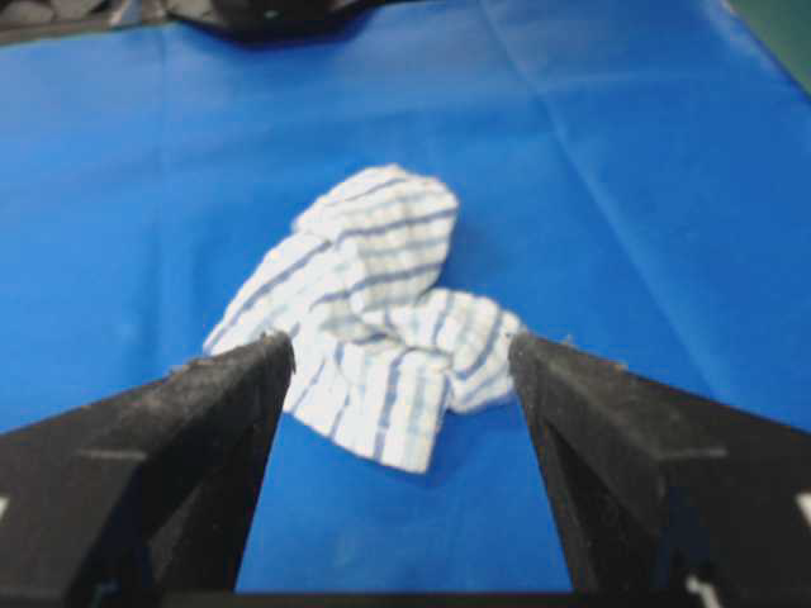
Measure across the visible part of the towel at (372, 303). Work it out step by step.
Actual size ≈ 14.2 cm
Endpoints: (286, 238), (500, 400)
Size in the image = √((500 - 286)² + (400 - 238)²) = 268 px
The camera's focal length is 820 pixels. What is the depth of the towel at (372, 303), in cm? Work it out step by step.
Depth = focal length · actual size / size in the image = 820 · 14.2 / 268 = 43.4 cm
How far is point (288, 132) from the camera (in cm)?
60.5
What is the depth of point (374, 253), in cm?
41.3
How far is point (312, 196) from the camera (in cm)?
54.1
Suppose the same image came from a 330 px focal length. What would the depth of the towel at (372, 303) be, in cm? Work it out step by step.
Depth = focal length · actual size / size in the image = 330 · 14.2 / 268 = 17.5 cm
